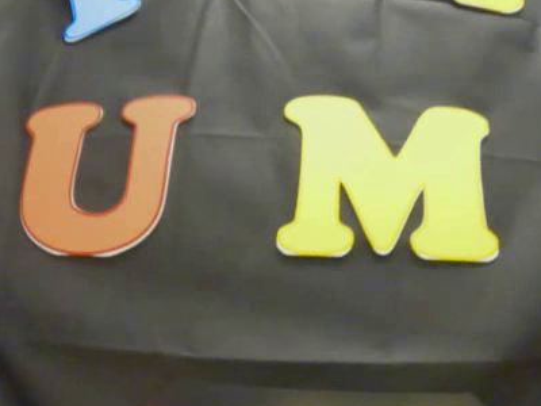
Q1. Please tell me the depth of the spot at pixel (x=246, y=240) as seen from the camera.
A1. Around 25.4 in.

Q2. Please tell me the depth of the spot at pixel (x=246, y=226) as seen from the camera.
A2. Around 25.7 in.

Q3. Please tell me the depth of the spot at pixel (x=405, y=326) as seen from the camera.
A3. Around 23.1 in.

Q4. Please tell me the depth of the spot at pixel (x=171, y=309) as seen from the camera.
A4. Around 24.1 in.

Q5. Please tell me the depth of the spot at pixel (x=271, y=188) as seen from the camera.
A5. Around 26.6 in.

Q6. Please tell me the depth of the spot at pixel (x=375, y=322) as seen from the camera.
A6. Around 23.3 in.

